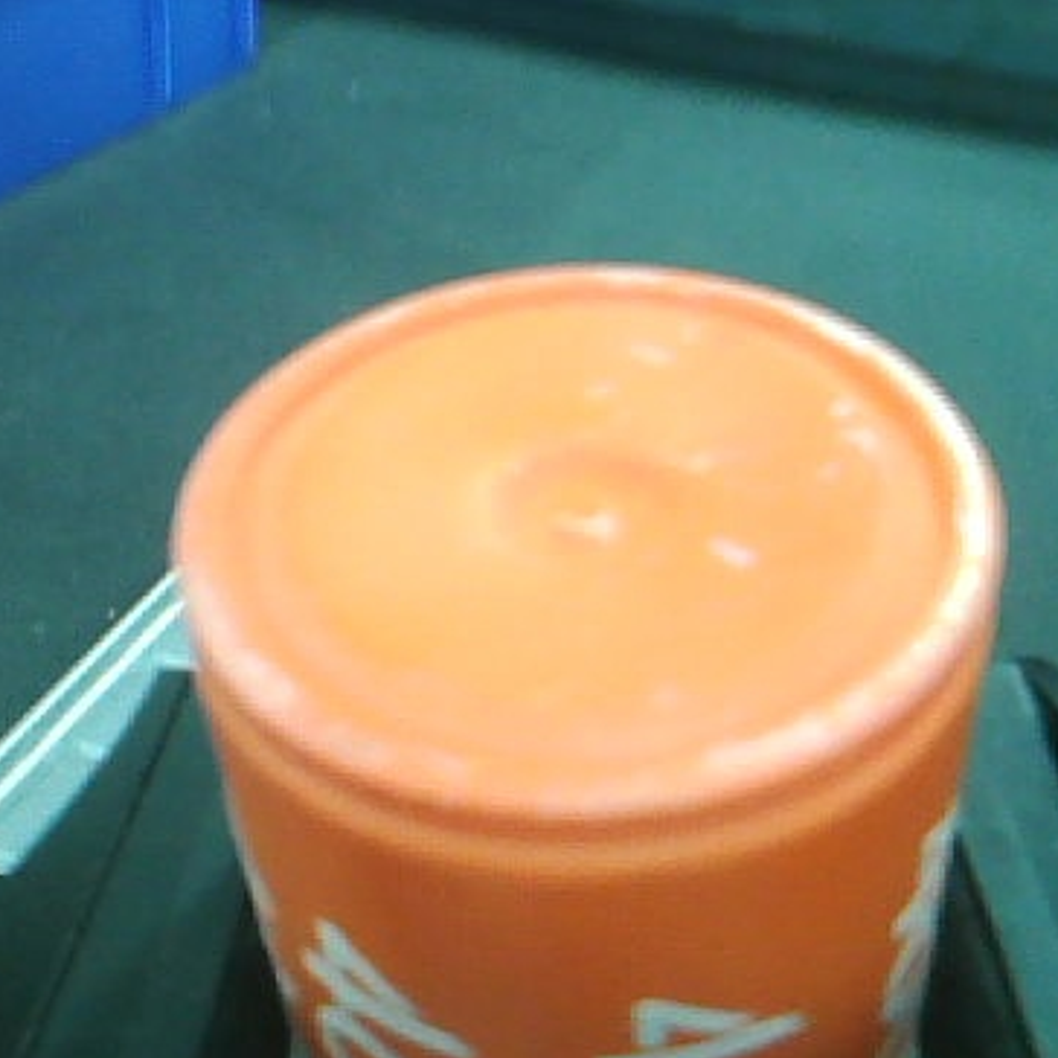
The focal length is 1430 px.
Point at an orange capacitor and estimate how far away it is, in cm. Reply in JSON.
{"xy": [585, 562], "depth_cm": 7.5}
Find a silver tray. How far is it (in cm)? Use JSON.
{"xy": [65, 760], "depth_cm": 43.7}
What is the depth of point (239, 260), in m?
0.730
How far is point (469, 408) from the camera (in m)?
0.084
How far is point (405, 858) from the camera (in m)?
0.067
